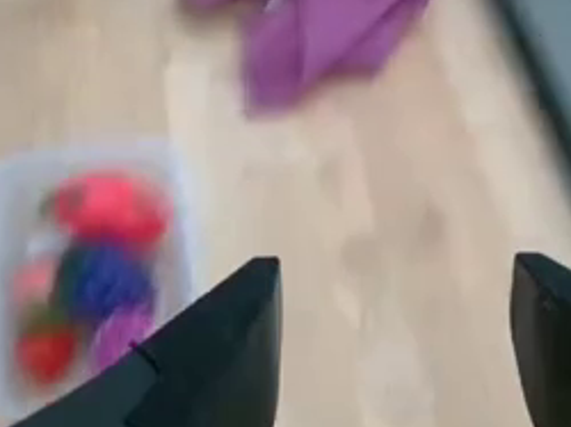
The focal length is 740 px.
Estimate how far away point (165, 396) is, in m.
0.064
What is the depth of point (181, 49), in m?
0.592
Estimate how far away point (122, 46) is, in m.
0.583
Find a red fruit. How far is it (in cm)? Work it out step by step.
Pixel: (49, 345)
Edges: (17, 356), (74, 356)
Size in pixels = 74 - 17 = 57 px
Real size ~ 3.1 cm
Depth = focal length * real size / size in pixels = 740 * 3.1 / 57 = 40.2 cm
